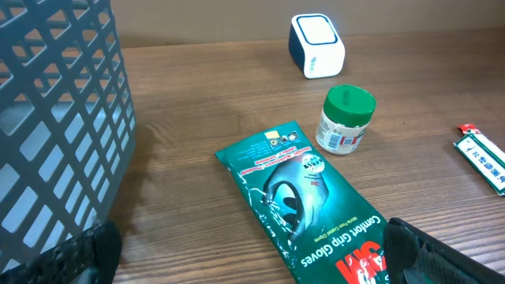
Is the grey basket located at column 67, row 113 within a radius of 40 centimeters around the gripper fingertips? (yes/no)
yes
